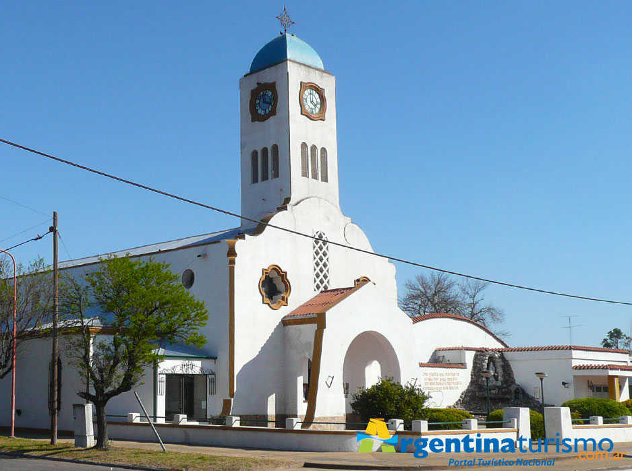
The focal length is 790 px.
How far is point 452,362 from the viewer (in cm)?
3846

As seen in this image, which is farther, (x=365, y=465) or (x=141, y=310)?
(x=141, y=310)

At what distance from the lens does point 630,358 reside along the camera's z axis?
4346cm

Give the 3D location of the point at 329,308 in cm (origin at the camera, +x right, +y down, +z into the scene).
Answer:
(53, 284, 3069)

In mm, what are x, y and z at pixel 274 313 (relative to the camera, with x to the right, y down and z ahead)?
(-1716, 3263, 32874)

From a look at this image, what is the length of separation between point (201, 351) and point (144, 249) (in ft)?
30.8

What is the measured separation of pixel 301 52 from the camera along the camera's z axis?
1493 inches

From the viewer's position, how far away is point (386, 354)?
110 feet

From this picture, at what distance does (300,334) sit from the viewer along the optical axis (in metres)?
32.4

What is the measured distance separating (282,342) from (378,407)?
5847 mm

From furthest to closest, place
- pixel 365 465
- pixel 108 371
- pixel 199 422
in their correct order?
pixel 199 422 > pixel 108 371 > pixel 365 465

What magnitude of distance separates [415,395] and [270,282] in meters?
8.25

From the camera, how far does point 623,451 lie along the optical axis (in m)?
25.7

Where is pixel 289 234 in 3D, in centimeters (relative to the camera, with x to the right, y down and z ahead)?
(-117, -3, 3413)

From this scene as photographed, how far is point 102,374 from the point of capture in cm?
2466

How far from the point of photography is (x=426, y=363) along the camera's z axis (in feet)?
120

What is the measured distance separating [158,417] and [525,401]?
18309mm

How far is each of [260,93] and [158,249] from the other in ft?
29.4

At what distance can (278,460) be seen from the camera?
2100 cm

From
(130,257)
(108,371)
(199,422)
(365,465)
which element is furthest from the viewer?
(130,257)

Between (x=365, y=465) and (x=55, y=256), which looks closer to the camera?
(x=365, y=465)

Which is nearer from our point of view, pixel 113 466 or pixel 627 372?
pixel 113 466

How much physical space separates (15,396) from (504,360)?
2303 centimetres
